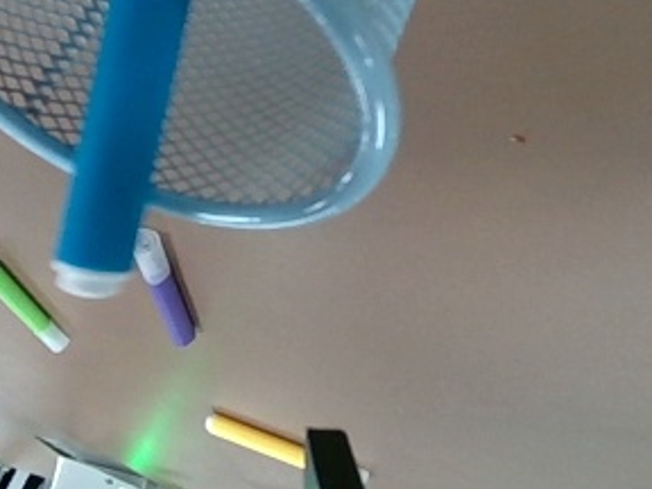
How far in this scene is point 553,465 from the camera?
520 millimetres

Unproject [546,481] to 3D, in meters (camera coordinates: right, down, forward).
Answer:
(0.126, 0.136, 0.547)

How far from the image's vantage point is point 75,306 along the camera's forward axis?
2.001ft

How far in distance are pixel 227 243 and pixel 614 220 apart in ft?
0.619

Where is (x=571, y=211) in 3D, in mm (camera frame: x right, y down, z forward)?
(79, -12, 300)

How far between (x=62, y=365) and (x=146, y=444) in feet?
0.727

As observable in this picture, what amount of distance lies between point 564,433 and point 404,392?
0.282 ft

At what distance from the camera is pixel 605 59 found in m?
0.235

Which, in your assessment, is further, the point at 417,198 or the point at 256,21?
the point at 417,198

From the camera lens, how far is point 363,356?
485 mm

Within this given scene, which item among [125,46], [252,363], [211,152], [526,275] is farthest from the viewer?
[252,363]

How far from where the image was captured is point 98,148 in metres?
0.133

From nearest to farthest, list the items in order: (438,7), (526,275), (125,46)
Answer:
(125,46), (438,7), (526,275)

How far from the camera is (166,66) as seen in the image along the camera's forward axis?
5.29 inches

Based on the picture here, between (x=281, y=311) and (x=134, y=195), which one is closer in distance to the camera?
(x=134, y=195)

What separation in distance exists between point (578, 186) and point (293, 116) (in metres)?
0.140

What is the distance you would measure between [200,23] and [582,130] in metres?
0.126

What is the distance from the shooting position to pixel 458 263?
359 millimetres

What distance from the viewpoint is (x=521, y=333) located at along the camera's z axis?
393mm

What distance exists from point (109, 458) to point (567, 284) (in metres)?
0.933

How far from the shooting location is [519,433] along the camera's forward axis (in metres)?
0.497

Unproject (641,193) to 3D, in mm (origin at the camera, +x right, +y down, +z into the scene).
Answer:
(95, -16, 279)
